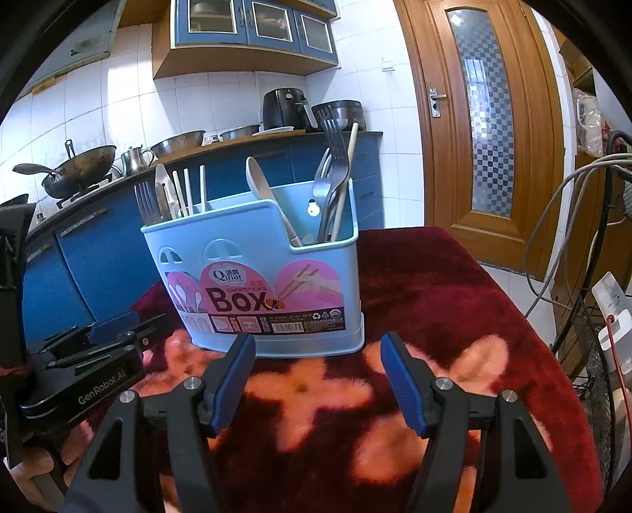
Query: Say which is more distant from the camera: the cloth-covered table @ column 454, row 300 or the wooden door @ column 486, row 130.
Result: the wooden door
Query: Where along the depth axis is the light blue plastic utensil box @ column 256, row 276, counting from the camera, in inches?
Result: approx. 6.9 inches
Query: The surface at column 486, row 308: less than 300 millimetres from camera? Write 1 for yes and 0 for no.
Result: 1
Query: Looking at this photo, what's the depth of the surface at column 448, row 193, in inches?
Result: approx. 48.8 inches
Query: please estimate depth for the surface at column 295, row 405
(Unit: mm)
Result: approx. 163 millimetres
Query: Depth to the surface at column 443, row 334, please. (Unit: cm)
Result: approx. 20.5 centimetres
